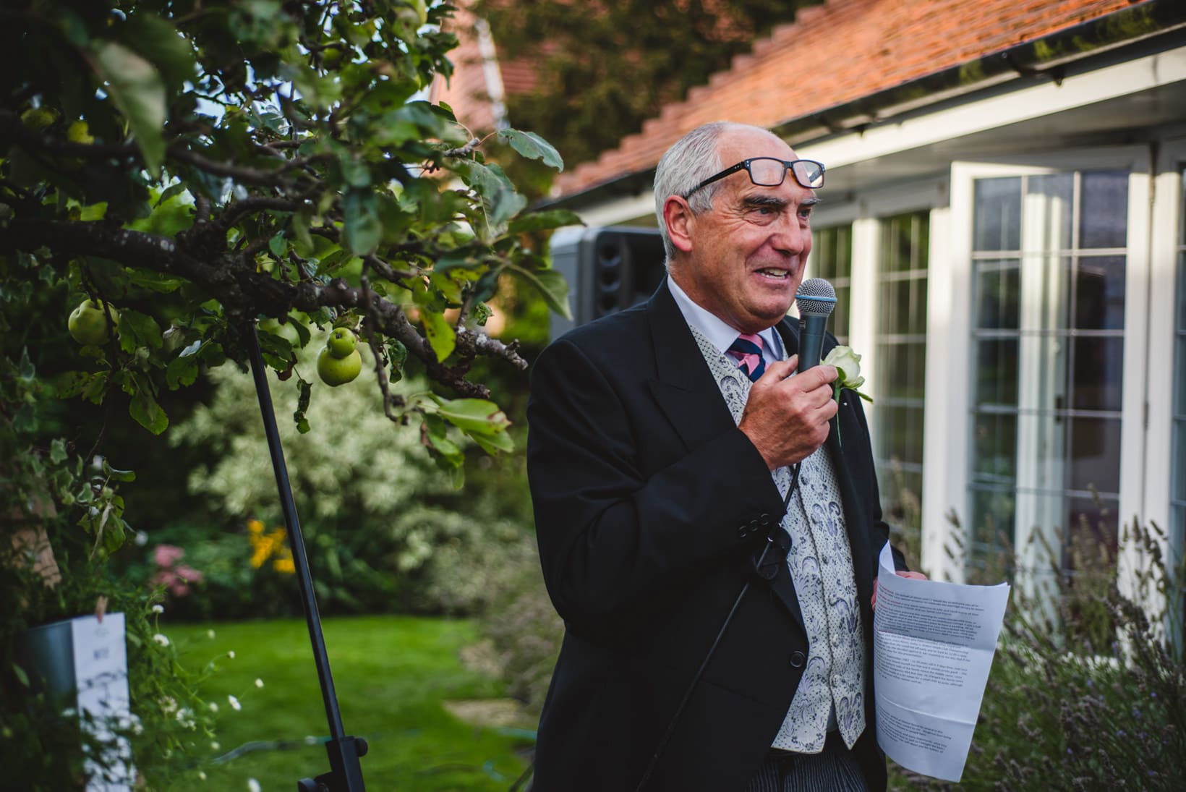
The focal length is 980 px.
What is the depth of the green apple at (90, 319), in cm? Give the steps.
Edges: (67, 322), (118, 322)
True span ≈ 8.1 cm
Span in pixels = 118 − 67 = 51 px
Distance = focal length × true span ÷ span in pixels = 980 × 8.1 ÷ 51 = 155.6 cm
